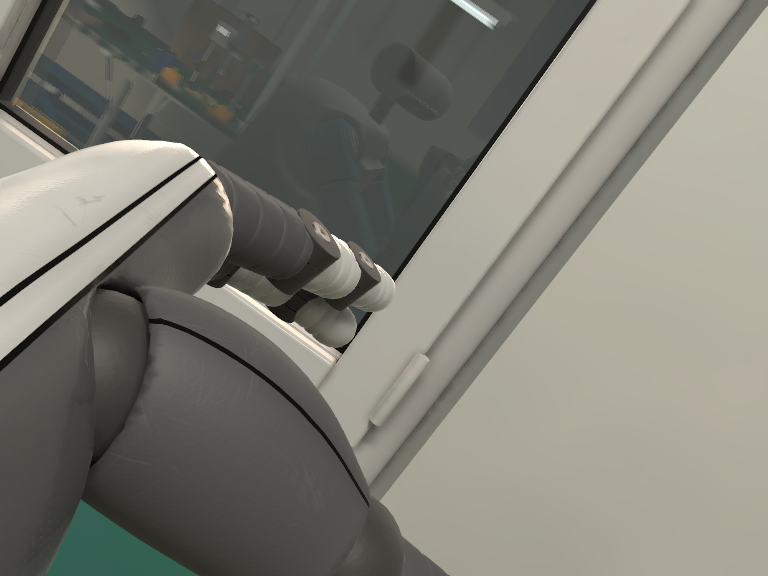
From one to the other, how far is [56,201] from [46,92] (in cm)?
268.0

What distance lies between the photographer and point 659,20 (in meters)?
0.572

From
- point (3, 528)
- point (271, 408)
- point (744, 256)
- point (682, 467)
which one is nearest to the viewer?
point (3, 528)

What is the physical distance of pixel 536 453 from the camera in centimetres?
58.9

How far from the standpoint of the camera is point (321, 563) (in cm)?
9.4

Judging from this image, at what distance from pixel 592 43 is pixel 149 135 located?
209.2cm

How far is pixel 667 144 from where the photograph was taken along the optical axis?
0.530 m

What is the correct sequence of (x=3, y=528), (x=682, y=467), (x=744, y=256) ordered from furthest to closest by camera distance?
(x=682, y=467) → (x=744, y=256) → (x=3, y=528)

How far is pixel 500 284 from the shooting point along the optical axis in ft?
2.139

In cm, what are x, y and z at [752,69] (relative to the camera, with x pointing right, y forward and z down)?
(26.7, 51.2, -15.9)

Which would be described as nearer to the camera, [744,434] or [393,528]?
[393,528]

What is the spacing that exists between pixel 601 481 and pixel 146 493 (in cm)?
56.1

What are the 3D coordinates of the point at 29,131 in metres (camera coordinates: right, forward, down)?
(-0.351, 0.699, -0.155)

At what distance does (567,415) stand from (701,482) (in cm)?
12.0

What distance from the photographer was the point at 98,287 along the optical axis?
91 millimetres

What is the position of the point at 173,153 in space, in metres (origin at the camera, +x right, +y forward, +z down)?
(-0.036, 0.122, -0.023)

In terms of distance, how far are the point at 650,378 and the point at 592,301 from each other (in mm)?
78

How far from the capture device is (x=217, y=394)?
0.275 feet

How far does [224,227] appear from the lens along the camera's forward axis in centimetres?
12.0

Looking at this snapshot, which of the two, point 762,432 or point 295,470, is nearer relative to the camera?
point 295,470

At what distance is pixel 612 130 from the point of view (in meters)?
0.614

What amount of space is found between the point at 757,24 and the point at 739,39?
1.4 cm

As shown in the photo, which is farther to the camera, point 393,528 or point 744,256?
point 744,256
